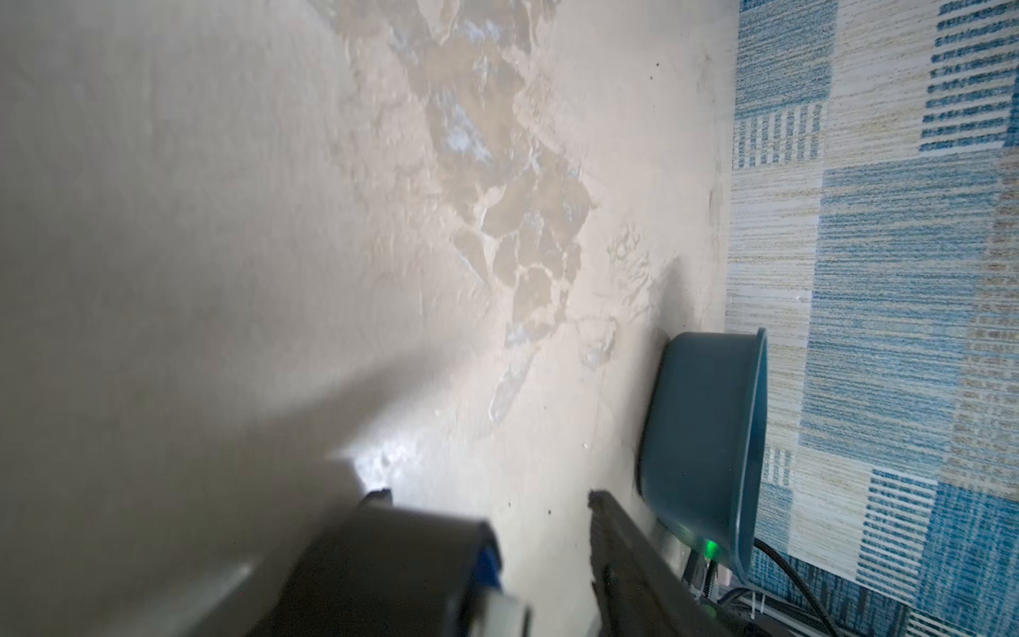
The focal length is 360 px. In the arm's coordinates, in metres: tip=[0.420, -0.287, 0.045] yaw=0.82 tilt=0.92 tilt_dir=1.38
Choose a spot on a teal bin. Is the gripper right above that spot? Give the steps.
Teal bin: pixel (702, 447)
Going straight down, the gripper lands at: (421, 478)
Gap right in the picture ≈ 0.208 m
Gap up in the picture ≈ -0.044 m, after correcting for the viewing angle (in raw pixels, the point is above the landing spot)
Picture right, in the arm's axes = (cos(yaw), sin(yaw)) = (cos(0.82), sin(0.82)) = (0.682, 0.731)
Picture up, in the arm's axes = (-sin(yaw), cos(yaw)) = (-0.731, 0.682)
Move = gap right × picture right + gap up × picture up = 0.208 × (0.682, 0.731) + (-0.044) × (-0.731, 0.682) = (0.174, 0.122) m
New position = tip + move = (0.420, -0.287) + (0.174, 0.122) = (0.594, -0.165) m
Length of the move = √(0.174² + 0.122²) = 0.213 m
Lined up (within 0.02 m)? 0.213 ≥ 0.02, so no
